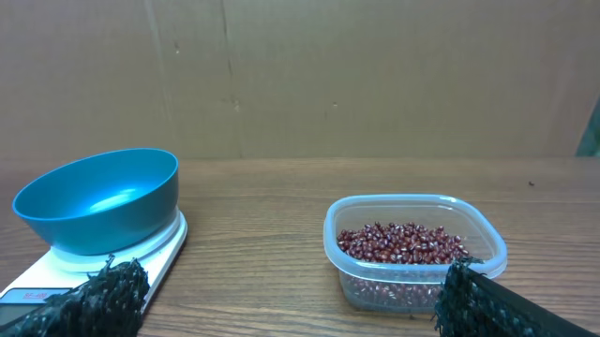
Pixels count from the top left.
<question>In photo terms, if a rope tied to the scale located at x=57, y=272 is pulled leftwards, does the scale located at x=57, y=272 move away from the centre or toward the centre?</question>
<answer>Away from the centre.</answer>
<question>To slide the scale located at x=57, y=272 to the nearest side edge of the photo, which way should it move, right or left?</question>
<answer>Left.</answer>
